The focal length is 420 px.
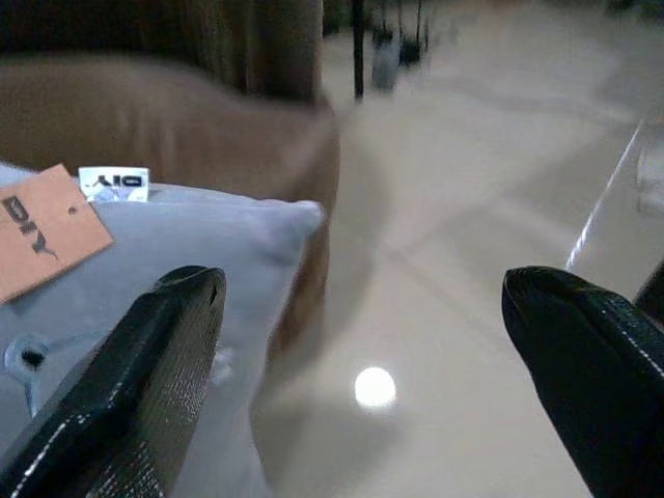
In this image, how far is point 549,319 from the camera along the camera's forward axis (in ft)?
0.276

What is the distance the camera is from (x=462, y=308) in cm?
72.0

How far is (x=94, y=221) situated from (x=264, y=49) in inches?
13.16

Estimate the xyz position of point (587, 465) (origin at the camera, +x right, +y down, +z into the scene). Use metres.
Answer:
(0.046, 0.040, 0.075)

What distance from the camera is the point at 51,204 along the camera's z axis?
20.0cm

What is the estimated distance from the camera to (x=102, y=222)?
206 mm

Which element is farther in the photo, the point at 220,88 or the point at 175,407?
the point at 220,88

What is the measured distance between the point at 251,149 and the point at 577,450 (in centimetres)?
37.9

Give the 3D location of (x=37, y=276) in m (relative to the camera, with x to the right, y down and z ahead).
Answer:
(-0.137, 0.015, 0.196)

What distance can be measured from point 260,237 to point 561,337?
0.592 feet

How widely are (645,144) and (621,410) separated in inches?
53.29

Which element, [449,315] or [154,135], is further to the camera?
[449,315]

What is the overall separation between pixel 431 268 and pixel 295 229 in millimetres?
588

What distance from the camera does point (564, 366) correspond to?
7.9cm

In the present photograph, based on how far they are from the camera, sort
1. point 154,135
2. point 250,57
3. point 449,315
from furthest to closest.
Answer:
1. point 449,315
2. point 250,57
3. point 154,135

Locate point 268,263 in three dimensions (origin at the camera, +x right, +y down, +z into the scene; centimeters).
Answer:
(-3.6, 1.0, 24.4)

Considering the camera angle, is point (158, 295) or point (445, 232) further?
point (445, 232)

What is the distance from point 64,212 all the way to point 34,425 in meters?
0.176

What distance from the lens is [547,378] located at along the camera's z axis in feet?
0.282

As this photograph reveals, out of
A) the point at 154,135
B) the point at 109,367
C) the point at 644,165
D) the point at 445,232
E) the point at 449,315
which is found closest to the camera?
the point at 109,367

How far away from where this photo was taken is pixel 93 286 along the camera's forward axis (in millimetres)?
203

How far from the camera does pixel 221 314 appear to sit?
11.0 cm

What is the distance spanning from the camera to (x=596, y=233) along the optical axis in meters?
0.857
